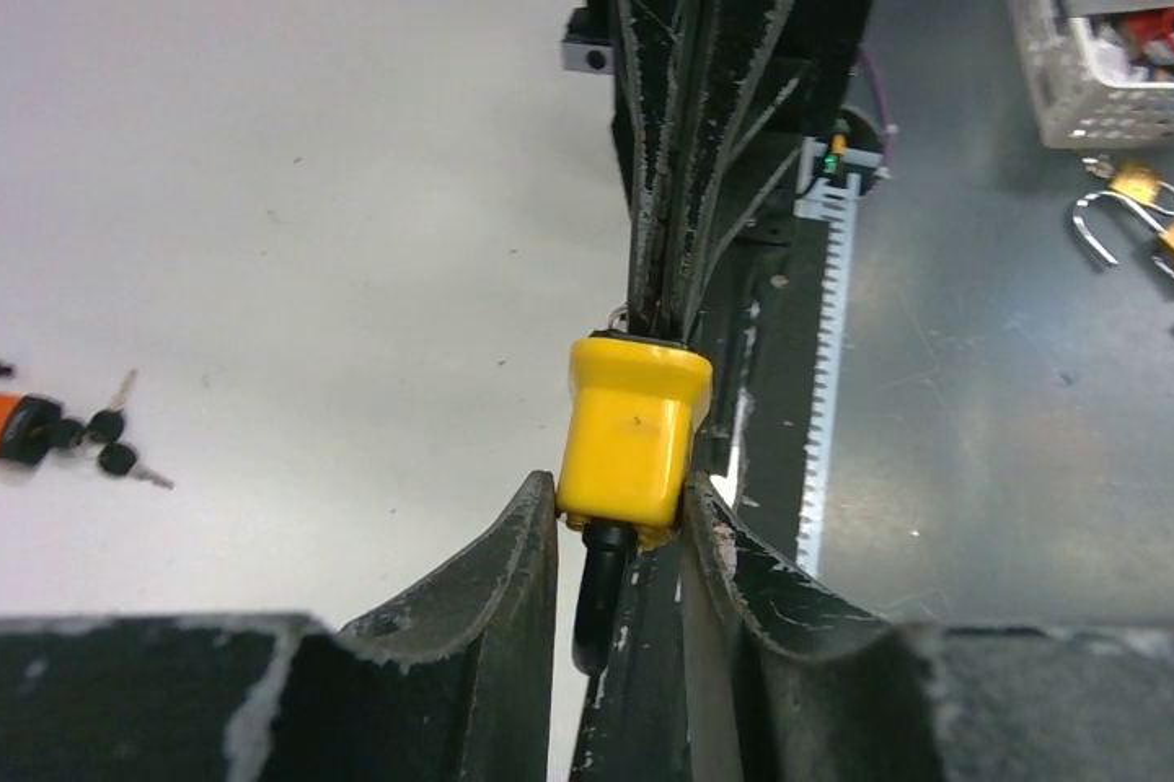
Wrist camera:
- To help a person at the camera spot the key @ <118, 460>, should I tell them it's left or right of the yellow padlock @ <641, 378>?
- left
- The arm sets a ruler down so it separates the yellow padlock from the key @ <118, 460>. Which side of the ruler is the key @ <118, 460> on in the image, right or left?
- left
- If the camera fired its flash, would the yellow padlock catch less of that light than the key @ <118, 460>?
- no
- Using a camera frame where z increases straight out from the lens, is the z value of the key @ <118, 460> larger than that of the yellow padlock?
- yes
